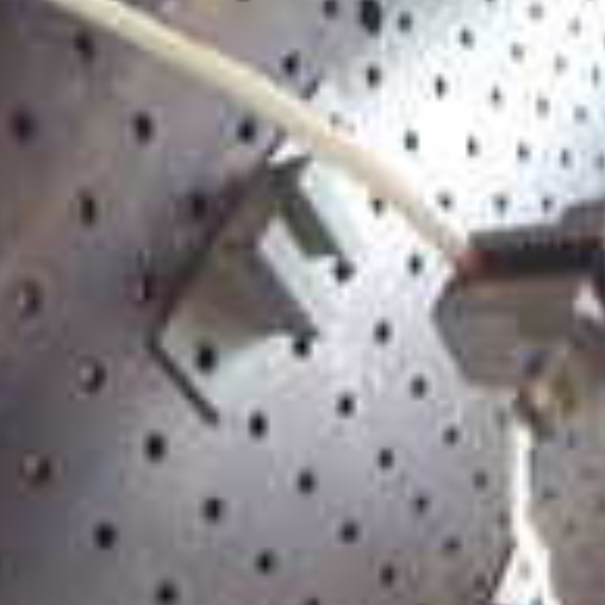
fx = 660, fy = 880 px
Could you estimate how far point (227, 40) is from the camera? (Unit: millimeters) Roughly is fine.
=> 196
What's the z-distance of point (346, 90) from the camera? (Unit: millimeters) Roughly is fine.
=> 221
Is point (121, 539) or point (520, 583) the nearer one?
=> point (121, 539)
